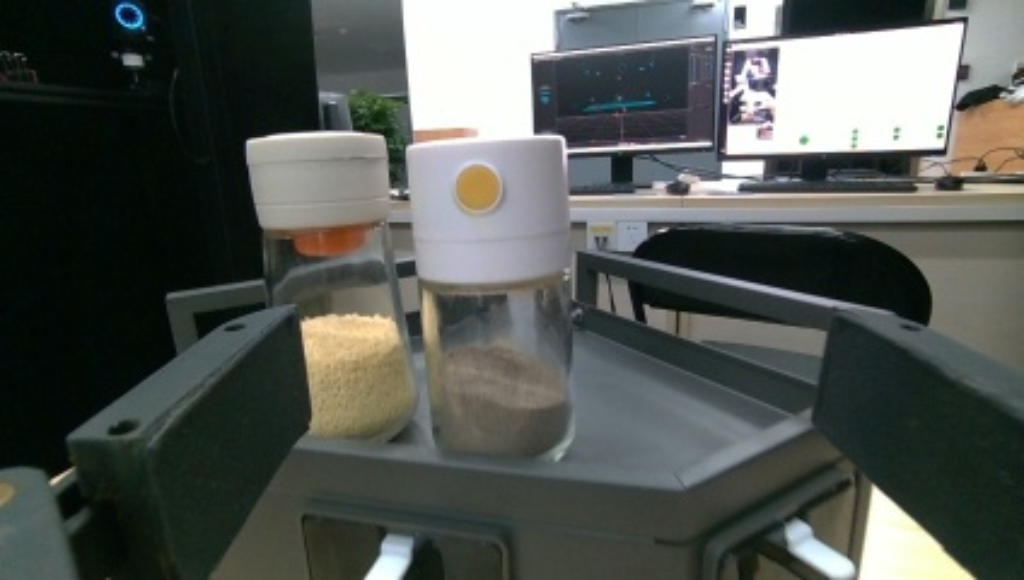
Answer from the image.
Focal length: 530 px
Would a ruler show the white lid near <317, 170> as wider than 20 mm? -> Yes.
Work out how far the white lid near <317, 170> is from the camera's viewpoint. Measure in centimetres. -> 21.7 cm.
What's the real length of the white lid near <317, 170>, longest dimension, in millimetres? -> 58 mm.
